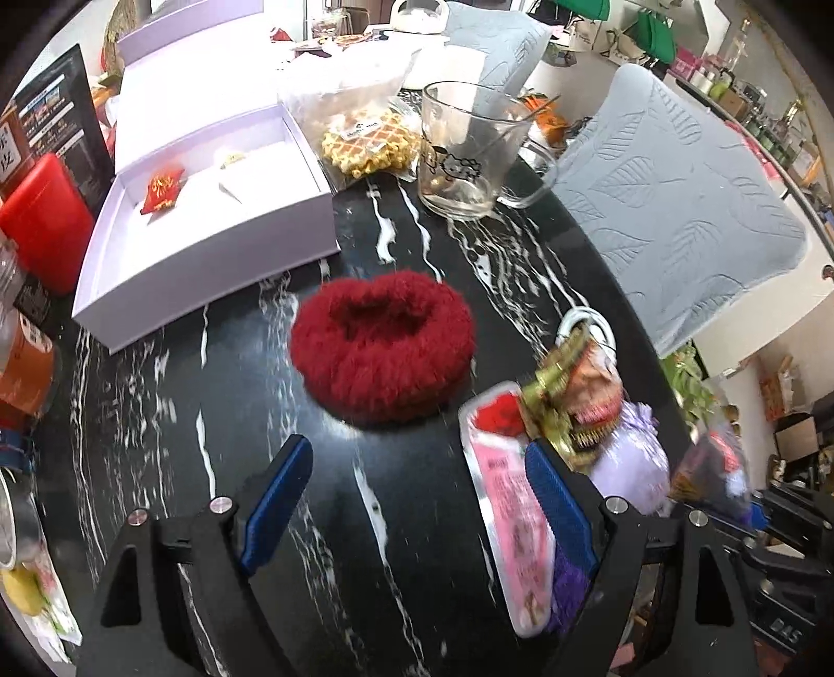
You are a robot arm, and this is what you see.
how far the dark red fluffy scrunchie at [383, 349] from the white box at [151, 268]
approximately 6.6 inches

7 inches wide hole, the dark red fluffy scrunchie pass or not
yes

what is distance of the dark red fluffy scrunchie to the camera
approximately 6.2 inches

